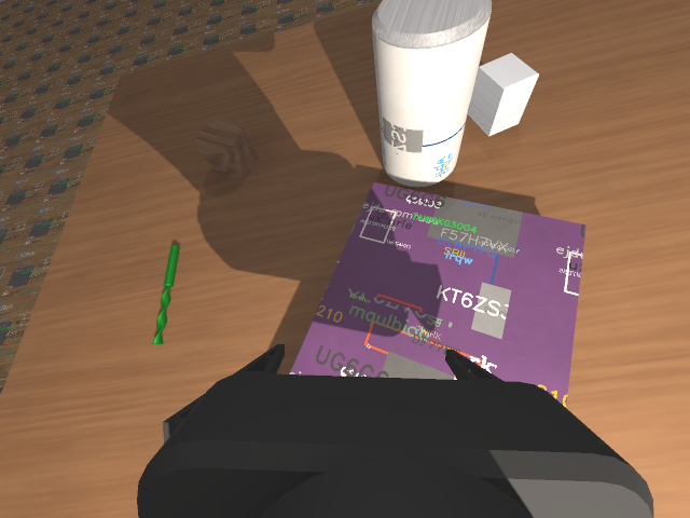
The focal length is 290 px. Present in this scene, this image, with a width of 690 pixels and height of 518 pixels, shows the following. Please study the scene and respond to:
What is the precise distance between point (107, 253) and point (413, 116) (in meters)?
0.314

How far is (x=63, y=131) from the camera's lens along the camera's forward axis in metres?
1.855

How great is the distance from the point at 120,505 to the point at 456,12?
36.2 centimetres

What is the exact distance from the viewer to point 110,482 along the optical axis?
0.651ft

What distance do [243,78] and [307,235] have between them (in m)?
0.271

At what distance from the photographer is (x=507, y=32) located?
0.325 meters

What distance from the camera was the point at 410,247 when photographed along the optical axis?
0.650 ft

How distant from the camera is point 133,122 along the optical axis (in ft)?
1.255

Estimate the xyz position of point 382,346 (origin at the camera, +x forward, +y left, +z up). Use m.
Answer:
(0.174, -0.022, -0.053)

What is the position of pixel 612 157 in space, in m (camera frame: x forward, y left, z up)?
(0.236, -0.219, 0.083)

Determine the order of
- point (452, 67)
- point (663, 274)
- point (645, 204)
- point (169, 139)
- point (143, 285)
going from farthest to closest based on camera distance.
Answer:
point (169, 139) → point (143, 285) → point (645, 204) → point (663, 274) → point (452, 67)

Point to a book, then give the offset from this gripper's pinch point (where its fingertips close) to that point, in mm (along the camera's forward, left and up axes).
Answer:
[449,292], offset (29, -55, 28)

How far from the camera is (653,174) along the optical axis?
223mm

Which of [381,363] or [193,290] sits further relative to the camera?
[193,290]

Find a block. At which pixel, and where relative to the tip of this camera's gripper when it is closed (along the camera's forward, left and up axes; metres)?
(501, 93), offset (0.078, -0.114, 0.181)

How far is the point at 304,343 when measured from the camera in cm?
18.3

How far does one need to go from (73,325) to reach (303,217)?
0.228 metres

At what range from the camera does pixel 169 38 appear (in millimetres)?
2144

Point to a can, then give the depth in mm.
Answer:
(426, 82), 168 mm

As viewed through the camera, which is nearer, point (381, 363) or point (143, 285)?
point (381, 363)
